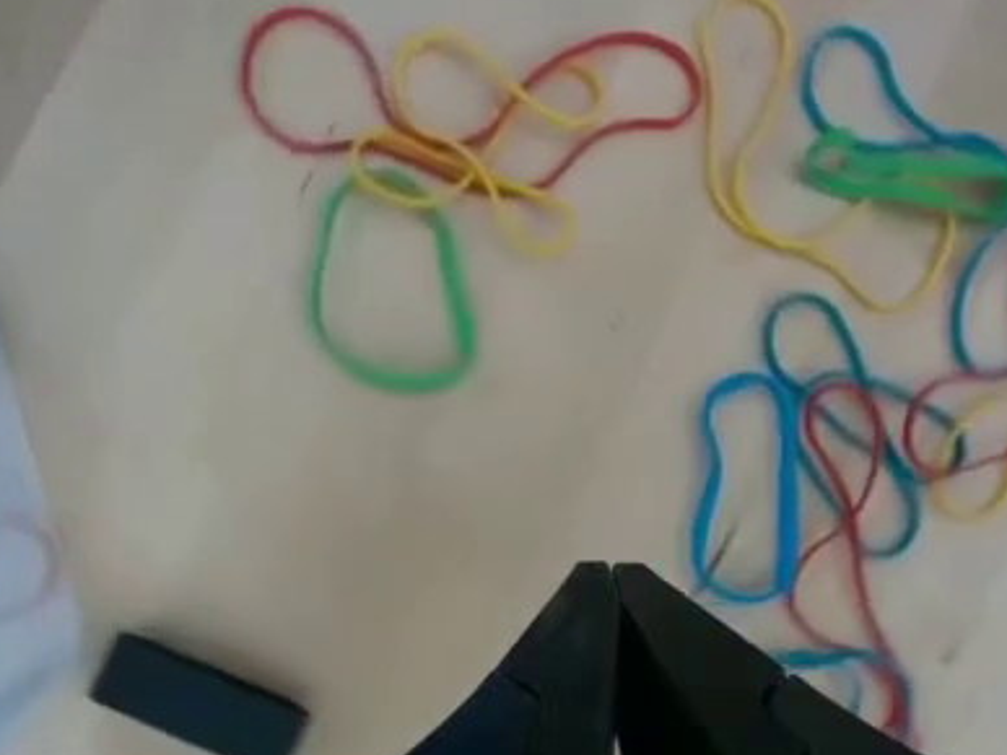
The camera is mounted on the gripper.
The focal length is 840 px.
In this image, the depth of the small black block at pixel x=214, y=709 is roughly 23.4 centimeters.
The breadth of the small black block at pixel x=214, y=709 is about 2.1 centimeters.
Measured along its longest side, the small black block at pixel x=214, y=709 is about 5.6 centimeters.
